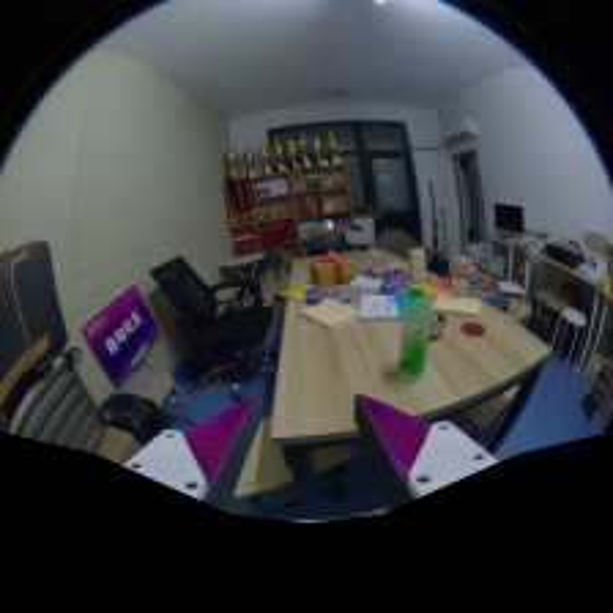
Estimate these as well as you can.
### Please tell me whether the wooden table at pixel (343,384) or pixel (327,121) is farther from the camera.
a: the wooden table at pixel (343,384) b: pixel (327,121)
b

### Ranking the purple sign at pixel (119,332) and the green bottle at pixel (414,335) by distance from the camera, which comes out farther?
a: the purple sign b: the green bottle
a

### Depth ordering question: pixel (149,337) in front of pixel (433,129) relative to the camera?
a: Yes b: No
a

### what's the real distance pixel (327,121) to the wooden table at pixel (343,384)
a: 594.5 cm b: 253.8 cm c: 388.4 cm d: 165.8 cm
c

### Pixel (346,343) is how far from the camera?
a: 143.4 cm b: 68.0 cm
b

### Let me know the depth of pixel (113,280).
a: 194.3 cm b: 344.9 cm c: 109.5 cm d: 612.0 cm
c

